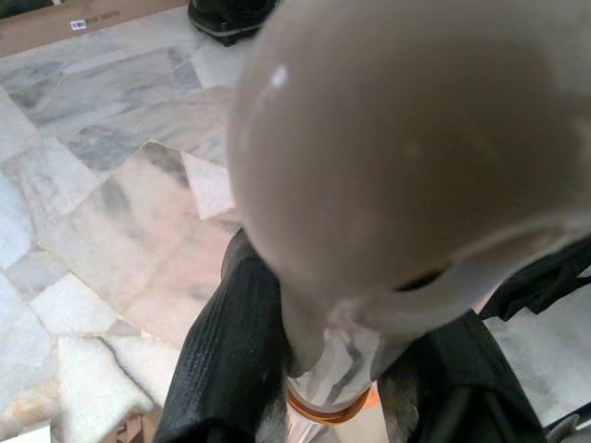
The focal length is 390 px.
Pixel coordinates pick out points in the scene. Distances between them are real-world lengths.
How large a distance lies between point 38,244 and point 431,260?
3.644 feet

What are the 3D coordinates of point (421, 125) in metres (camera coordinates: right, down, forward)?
(0.020, -0.015, 0.061)

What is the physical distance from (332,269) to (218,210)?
0.96 meters

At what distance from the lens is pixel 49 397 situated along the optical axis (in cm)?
76.6

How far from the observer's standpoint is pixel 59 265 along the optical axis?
929 mm

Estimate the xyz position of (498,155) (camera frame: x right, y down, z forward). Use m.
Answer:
(0.032, -0.010, 0.061)

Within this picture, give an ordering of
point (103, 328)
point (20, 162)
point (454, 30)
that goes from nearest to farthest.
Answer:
point (454, 30)
point (103, 328)
point (20, 162)

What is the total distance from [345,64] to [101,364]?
90.1 centimetres

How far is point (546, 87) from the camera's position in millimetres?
58

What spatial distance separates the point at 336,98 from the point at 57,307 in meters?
0.99

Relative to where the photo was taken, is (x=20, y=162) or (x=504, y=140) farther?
(x=20, y=162)

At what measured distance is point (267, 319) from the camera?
0.260 feet

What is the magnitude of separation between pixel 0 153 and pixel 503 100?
1419 millimetres

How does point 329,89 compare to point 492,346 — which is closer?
point 329,89

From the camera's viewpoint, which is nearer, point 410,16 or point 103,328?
point 410,16

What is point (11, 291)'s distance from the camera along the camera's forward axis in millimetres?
894

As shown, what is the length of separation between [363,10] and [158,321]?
883 mm

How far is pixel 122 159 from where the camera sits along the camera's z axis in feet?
3.69

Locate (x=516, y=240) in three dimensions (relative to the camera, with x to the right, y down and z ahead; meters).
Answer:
(0.039, 0.003, 0.068)

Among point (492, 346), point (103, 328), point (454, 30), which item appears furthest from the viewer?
point (103, 328)

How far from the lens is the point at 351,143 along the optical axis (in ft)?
0.21

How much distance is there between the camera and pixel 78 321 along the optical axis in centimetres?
85.3

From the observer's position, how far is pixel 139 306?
87.1 cm
